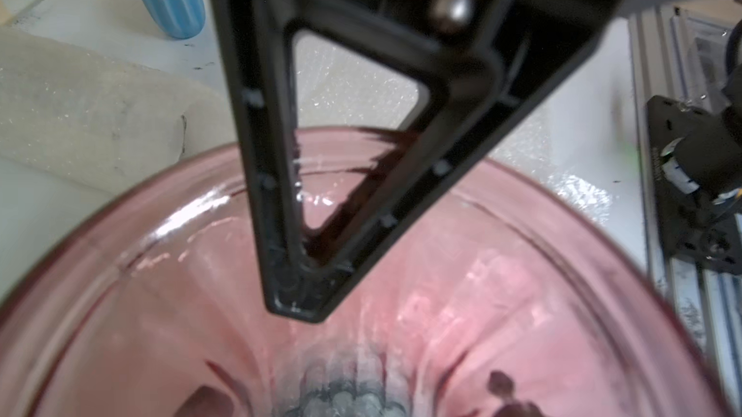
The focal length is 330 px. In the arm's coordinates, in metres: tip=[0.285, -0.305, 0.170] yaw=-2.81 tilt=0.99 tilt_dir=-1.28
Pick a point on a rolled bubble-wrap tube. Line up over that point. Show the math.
Rolled bubble-wrap tube: at (21, 99)
Spot straight below the gripper: (345, 405)
Gap right in the picture ≈ -0.236 m
Gap up in the picture ≈ 0.175 m
Picture right, in the arm's axes = (cos(yaw), sin(yaw)) = (cos(-2.81), sin(-2.81)) = (-0.946, -0.326)
Picture up, in the arm's axes = (-sin(yaw), cos(yaw)) = (0.326, -0.946)
Move = gap right × picture right + gap up × picture up = -0.236 × (-0.946, -0.326) + 0.175 × (0.326, -0.946) = (0.280, -0.089) m
Target = tip + move = (0.285, -0.305) + (0.280, -0.089) = (0.565, -0.394) m
Distance to move = √(0.280² + (-0.089)²) = 0.294 m
Lined up before the move (within 0.02 m)? 0.294 ≥ 0.02, so no
